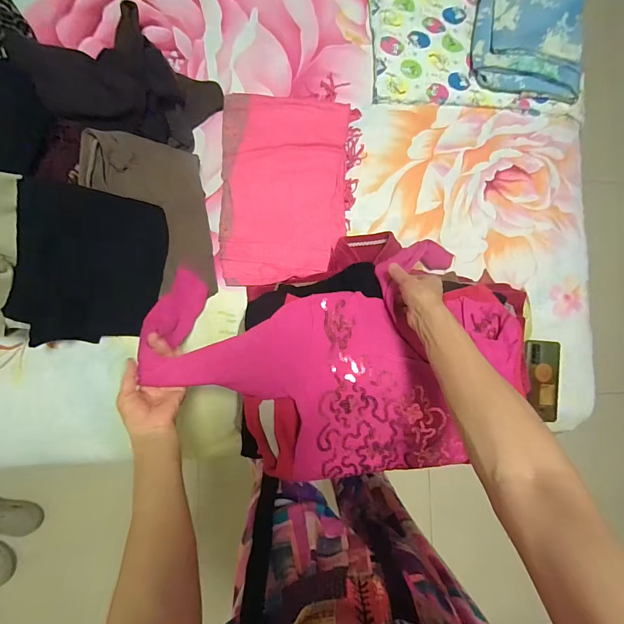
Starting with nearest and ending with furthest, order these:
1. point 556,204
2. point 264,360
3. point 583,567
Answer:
1. point 583,567
2. point 264,360
3. point 556,204

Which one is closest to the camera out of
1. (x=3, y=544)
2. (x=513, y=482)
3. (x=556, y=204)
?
(x=513, y=482)

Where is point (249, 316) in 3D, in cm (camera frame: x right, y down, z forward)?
(-10.2, 0.7, 54.8)

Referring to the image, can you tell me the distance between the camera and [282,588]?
41.4 cm

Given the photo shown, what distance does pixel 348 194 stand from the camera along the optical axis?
0.65 metres

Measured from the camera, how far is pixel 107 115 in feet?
1.85

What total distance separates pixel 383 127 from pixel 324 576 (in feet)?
2.46

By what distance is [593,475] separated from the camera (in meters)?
1.40

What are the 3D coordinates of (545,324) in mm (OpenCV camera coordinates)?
(473, 25, 680)

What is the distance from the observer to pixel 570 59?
66.6 cm

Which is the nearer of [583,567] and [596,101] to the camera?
[583,567]

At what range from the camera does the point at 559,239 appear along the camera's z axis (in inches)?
27.32

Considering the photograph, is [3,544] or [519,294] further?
[3,544]

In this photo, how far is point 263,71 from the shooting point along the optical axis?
2.130 feet

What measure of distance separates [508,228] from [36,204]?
2.748ft

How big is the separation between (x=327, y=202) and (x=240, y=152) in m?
0.19

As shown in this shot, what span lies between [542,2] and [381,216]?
20.01 inches

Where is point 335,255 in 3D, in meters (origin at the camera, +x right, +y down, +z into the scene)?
(0.043, -0.105, 0.618)

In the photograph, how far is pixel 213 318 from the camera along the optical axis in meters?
0.63

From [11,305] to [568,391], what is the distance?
3.297 feet

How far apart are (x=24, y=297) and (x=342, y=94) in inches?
26.01

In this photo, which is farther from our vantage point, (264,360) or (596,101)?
(596,101)

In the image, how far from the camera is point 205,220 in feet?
2.08
